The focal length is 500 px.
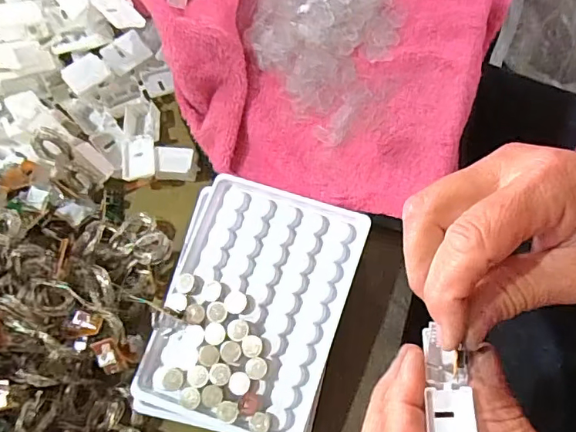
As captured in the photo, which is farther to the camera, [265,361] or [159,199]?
[159,199]

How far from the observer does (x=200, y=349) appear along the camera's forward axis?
0.27 metres

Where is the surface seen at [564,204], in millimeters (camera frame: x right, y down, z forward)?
(108, -5, 182)

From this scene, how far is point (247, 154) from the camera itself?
324mm

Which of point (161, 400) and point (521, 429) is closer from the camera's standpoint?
point (521, 429)

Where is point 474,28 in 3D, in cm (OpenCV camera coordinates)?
(12.7, -12.8, 32.9)

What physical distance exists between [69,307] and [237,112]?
0.479 feet

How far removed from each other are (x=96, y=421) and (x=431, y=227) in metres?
0.21

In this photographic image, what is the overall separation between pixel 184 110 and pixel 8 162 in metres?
0.10

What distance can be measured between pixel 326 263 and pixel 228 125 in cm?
10.9

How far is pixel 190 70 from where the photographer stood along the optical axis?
32.1cm

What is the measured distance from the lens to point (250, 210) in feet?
0.96

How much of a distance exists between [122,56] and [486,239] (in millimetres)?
263

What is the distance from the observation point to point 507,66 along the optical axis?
3.473ft

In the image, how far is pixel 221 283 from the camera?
28.1cm

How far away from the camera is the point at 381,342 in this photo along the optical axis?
0.28 metres

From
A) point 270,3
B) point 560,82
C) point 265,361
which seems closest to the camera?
point 265,361

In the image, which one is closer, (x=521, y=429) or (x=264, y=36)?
(x=521, y=429)

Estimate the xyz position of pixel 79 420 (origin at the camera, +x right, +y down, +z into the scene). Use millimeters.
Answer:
(-109, 108, 282)

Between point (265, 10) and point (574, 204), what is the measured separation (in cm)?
24.8

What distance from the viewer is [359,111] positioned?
0.32 m

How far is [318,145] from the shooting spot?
12.59 inches

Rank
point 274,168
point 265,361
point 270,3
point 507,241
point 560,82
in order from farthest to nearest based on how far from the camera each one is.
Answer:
1. point 560,82
2. point 270,3
3. point 274,168
4. point 265,361
5. point 507,241
